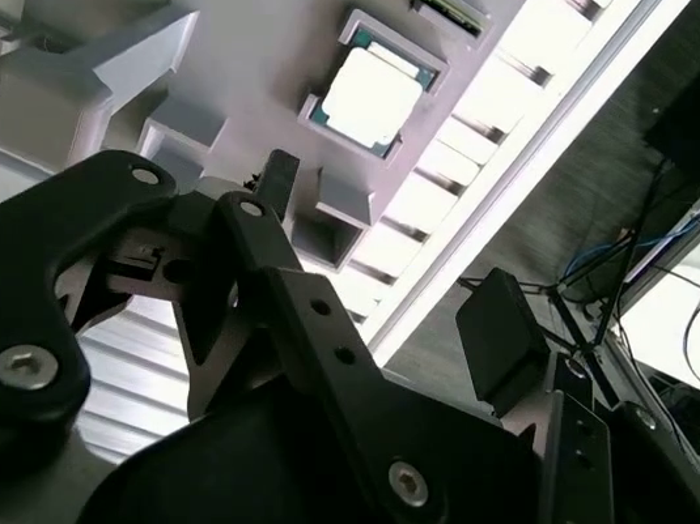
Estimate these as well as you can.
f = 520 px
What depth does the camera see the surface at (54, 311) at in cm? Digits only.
6.7
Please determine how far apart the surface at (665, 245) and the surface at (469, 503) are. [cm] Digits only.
119.8
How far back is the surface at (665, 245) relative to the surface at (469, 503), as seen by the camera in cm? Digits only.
100.6
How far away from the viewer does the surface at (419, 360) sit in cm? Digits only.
157.9
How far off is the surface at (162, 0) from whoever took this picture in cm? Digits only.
25.8
